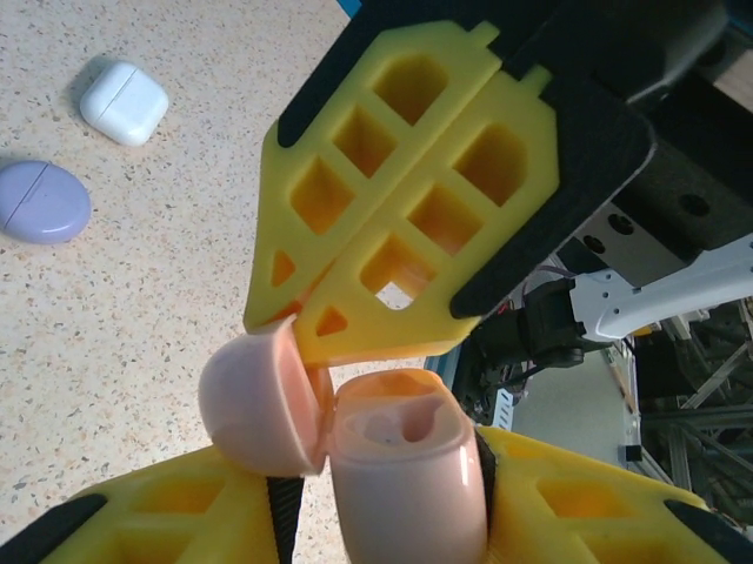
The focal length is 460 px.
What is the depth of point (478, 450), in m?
0.08
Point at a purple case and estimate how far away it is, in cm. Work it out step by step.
Location: (45, 205)
Edge pixels: (45, 162), (45, 242)
Span in the image = 242 − 162 = 80 px
Actual span ≈ 4.7 cm
Distance from the camera = focal length × actual span ÷ span in the image = 460 × 4.7 ÷ 80 = 27.0 cm
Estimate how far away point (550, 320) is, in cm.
47.1
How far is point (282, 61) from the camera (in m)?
0.46
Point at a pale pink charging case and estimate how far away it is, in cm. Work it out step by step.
Location: (395, 435)
Edge pixels: (237, 338), (485, 544)
Span in the image = √((485 − 237)² + (544 − 338)²) = 322 px
Actual span ≈ 4.8 cm
Distance from the camera = focal length × actual span ÷ span in the image = 460 × 4.8 ÷ 322 = 6.9 cm
